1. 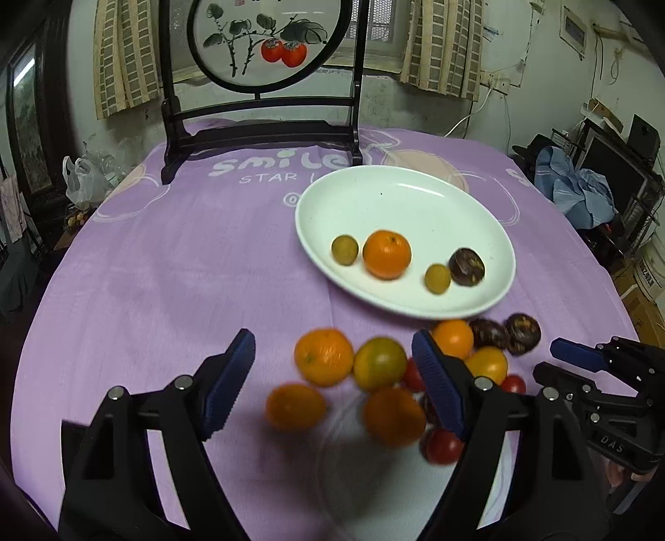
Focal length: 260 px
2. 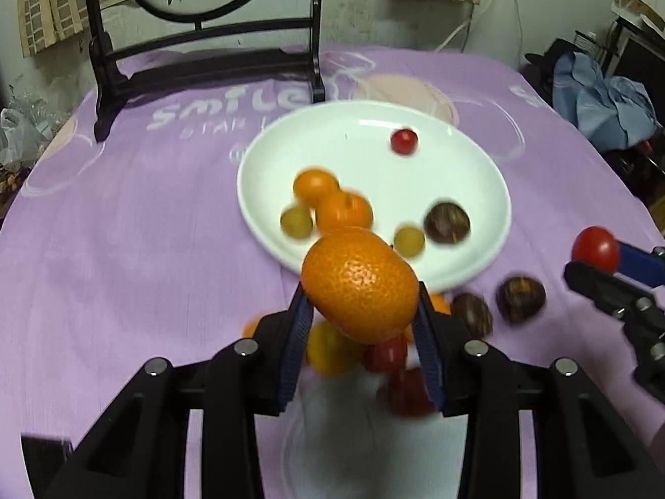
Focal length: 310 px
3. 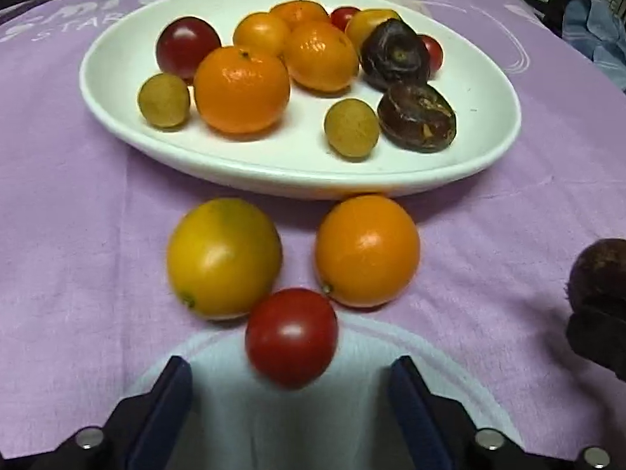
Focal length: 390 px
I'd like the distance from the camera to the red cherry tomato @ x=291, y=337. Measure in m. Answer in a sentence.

The red cherry tomato @ x=291, y=337 sits about 0.110 m away.

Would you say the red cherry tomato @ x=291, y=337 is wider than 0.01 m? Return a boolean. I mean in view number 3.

True

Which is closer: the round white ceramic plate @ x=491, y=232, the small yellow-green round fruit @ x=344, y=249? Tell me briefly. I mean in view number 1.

Going with the small yellow-green round fruit.

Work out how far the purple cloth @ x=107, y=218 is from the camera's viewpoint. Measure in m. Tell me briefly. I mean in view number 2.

Close to 0.240 m.

